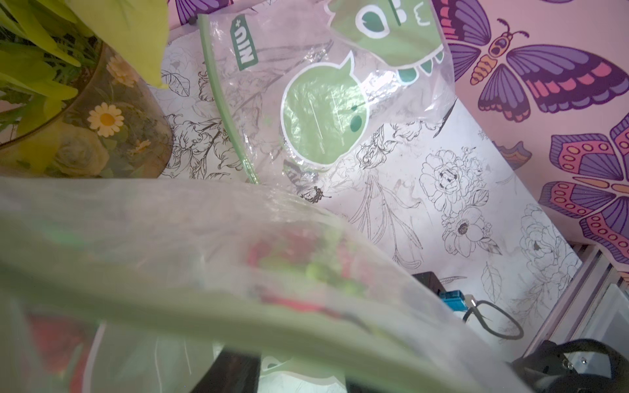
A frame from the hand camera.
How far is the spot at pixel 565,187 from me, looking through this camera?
408 mm

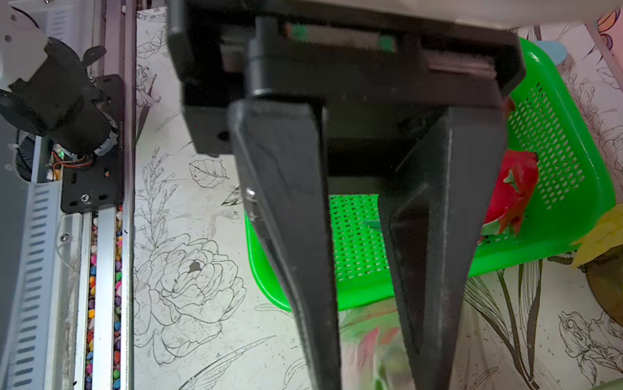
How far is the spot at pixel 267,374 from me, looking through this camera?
402 mm

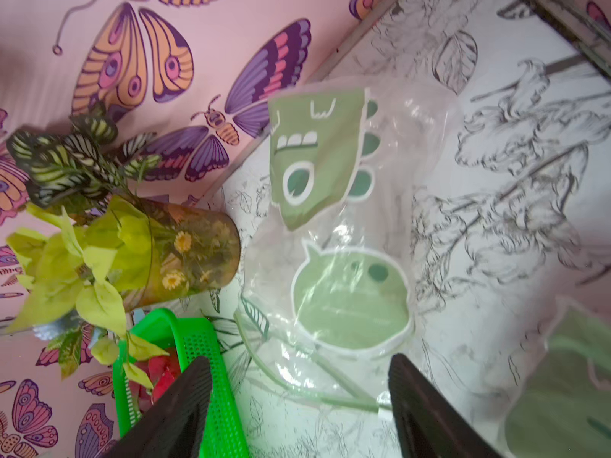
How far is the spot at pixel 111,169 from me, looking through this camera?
343 mm

